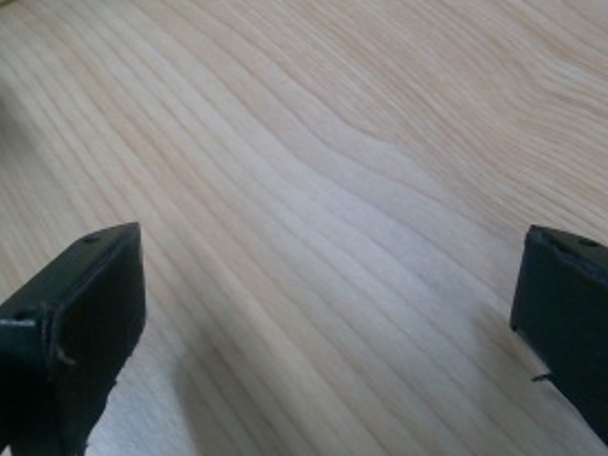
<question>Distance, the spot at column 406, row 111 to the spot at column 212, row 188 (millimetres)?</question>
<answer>Straight-line distance, the spot at column 406, row 111 to the spot at column 212, row 188: 61mm.</answer>
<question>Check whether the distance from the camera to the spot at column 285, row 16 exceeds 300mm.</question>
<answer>No</answer>
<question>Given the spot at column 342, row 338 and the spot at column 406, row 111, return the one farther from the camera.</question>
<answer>Seen from the camera, of the spot at column 342, row 338 and the spot at column 406, row 111 the further one is the spot at column 406, row 111.</answer>
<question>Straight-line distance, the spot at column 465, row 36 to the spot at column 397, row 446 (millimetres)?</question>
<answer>Measured in 3D, the distance from the spot at column 465, row 36 to the spot at column 397, row 446 is 126mm.</answer>
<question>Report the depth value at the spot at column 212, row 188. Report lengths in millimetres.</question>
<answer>The distance from the camera to the spot at column 212, row 188 is 133mm.</answer>
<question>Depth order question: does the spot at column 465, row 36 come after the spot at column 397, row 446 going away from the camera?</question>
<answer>Yes</answer>
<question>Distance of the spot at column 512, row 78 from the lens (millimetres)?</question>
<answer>Measured from the camera, the spot at column 512, row 78 is 147mm away.</answer>
